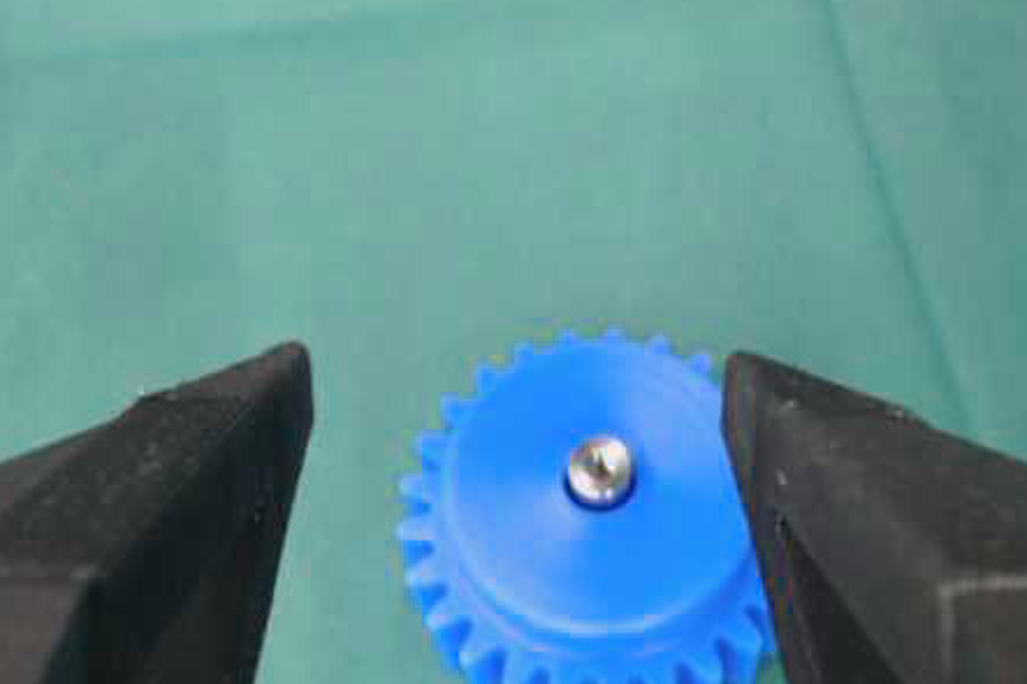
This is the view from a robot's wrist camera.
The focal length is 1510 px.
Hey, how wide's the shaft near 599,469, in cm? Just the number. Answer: 1.2
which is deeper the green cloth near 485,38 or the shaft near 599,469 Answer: green cloth
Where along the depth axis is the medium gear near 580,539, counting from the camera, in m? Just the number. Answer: 0.270
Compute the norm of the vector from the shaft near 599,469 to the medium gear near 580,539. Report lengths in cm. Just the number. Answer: 1.3
